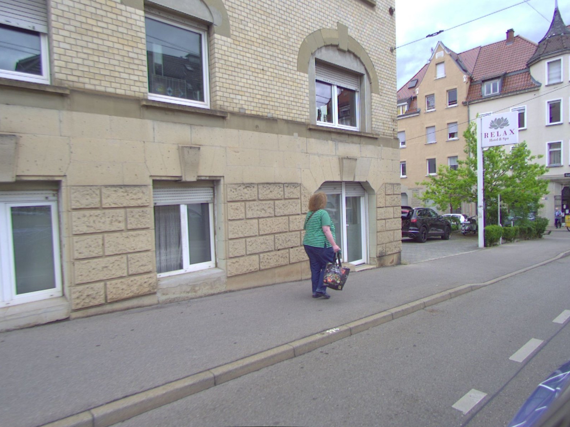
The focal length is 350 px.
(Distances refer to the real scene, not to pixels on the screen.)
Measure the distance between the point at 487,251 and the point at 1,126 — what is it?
47.1 ft

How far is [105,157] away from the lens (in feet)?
15.3

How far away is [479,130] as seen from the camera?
585 inches

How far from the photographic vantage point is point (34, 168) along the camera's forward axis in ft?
13.4

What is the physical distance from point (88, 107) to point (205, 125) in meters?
1.76

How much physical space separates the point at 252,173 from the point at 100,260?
290 cm

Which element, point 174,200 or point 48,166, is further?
point 174,200

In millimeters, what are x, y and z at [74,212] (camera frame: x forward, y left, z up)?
(4373, 2680, 14)

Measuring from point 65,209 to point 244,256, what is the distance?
2924 mm

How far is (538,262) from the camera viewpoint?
36.5ft

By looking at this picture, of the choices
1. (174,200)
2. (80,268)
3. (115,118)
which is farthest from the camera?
(174,200)

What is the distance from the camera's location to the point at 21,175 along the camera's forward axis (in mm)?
4010

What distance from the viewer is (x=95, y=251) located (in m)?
4.53

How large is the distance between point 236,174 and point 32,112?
304cm

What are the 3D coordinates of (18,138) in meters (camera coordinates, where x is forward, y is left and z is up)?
(3.88, 3.05, 0.83)

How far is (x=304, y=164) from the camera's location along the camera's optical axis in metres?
7.30

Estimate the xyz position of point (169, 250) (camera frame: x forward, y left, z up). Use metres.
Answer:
(6.01, 2.01, -0.62)

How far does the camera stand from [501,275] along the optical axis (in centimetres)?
867

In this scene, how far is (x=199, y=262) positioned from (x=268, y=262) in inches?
52.1

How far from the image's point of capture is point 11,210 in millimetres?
4168

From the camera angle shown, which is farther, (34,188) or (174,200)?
(174,200)

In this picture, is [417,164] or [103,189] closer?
[103,189]

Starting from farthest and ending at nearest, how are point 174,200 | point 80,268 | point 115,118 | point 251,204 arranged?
point 251,204, point 174,200, point 115,118, point 80,268
